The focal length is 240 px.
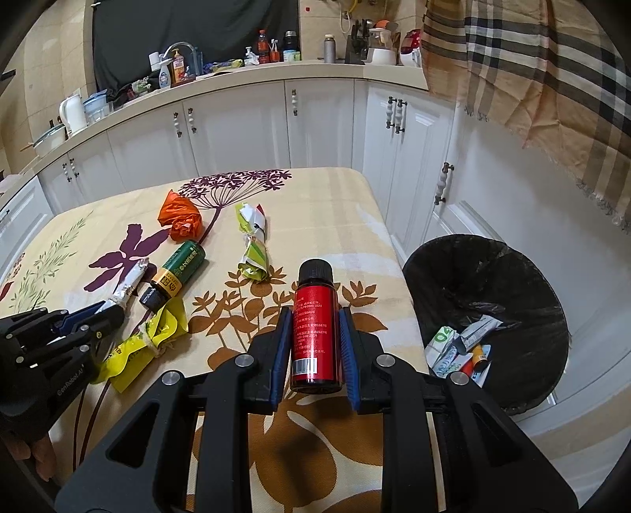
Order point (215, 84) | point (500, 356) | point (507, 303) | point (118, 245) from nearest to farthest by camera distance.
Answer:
point (118, 245)
point (500, 356)
point (507, 303)
point (215, 84)

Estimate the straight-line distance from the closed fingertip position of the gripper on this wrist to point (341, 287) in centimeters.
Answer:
4.8

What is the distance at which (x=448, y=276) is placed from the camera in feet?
1.141

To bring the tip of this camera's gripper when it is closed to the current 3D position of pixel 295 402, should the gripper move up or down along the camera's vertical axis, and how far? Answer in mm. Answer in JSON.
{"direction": "down", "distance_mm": 45}

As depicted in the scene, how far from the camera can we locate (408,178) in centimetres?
71.8

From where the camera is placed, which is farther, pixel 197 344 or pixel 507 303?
pixel 507 303

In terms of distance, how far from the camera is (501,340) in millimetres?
282

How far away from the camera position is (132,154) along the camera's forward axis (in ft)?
2.687

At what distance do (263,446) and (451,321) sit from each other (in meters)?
0.335

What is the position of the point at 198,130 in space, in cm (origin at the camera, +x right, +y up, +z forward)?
(-50.1, 52.8, 84.9)

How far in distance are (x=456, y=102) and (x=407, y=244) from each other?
1.666ft

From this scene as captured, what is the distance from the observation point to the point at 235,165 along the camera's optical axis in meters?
1.005

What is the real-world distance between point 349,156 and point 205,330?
1083 mm

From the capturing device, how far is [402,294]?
6.46 inches

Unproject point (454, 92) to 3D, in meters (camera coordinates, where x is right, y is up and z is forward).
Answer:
(0.279, 0.329, 0.354)

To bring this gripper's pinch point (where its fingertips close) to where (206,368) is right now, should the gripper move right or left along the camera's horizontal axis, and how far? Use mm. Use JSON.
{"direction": "left", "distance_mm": 70}

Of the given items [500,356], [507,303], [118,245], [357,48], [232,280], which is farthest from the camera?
[357,48]

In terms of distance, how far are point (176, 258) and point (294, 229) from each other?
109mm

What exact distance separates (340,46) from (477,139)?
3.881ft

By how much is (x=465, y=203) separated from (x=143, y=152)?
124.3cm

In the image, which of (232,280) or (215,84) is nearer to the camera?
(232,280)

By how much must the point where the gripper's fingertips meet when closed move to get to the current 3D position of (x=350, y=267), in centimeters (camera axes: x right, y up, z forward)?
(2.5, 2.6, 5.7)

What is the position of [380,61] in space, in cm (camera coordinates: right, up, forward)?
(30.4, 92.1, 86.3)

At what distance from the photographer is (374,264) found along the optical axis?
187 mm

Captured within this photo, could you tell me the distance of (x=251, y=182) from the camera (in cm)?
30.1

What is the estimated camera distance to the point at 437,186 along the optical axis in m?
0.529
